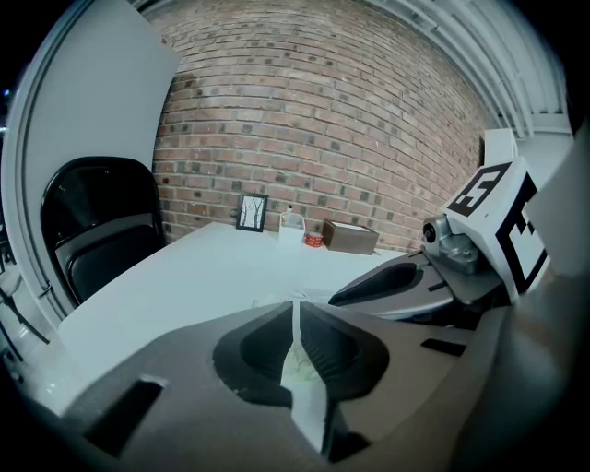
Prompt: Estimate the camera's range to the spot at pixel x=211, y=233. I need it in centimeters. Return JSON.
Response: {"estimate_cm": 44.6}

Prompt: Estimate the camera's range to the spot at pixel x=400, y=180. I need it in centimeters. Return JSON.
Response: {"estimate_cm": 56.7}

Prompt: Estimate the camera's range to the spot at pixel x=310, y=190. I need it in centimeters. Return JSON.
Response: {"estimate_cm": 56.1}

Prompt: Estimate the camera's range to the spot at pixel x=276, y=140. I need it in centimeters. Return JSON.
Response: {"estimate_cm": 48.5}

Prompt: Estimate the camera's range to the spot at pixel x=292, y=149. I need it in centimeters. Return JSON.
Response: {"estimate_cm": 50.2}

